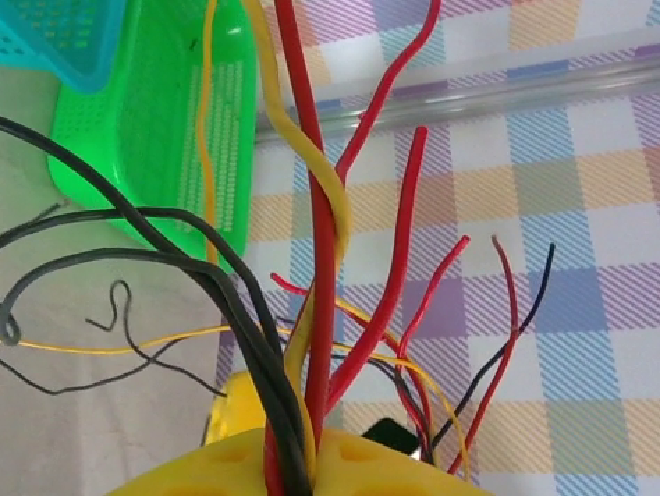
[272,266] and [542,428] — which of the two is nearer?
[542,428]

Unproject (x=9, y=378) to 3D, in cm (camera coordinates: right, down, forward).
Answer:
(-24.6, 10.0, 39.9)

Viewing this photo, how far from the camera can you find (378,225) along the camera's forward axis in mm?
872

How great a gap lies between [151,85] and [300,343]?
625 millimetres

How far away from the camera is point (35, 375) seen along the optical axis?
1.397 feet

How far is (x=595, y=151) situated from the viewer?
830 mm

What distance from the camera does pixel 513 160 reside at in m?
0.859

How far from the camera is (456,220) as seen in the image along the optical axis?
84.4cm

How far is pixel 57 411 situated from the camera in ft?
1.461

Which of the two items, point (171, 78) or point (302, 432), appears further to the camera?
point (171, 78)

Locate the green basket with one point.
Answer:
[130, 126]

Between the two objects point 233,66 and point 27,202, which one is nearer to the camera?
point 27,202

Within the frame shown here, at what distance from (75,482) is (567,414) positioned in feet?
1.890

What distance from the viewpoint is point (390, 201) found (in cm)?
88.3

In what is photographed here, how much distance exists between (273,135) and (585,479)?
0.686 metres

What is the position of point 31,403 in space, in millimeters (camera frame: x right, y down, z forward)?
(-240, 125, 418)

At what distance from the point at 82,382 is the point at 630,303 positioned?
0.669m

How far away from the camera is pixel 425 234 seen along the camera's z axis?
0.847m
